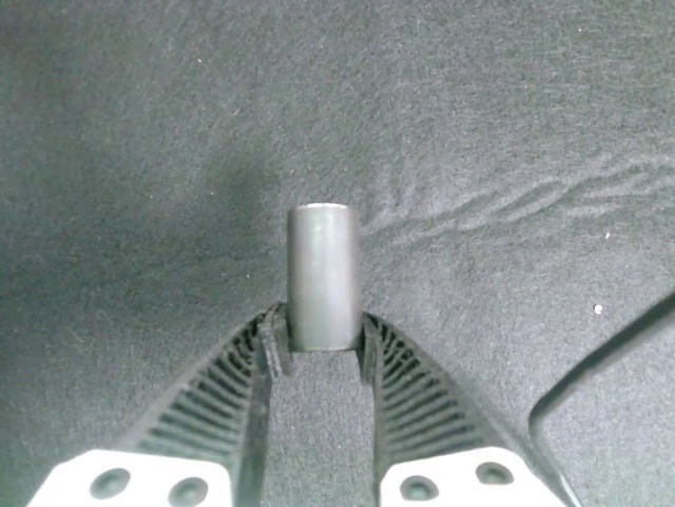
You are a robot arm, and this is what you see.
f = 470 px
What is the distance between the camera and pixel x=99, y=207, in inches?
about 6.6in
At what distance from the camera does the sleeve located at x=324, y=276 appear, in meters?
about 0.128m
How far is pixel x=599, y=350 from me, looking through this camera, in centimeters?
about 17.1cm
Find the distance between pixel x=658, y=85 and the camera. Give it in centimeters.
about 17.1cm
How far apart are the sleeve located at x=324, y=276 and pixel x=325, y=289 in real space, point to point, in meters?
about 0.004m
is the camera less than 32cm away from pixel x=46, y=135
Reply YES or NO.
YES
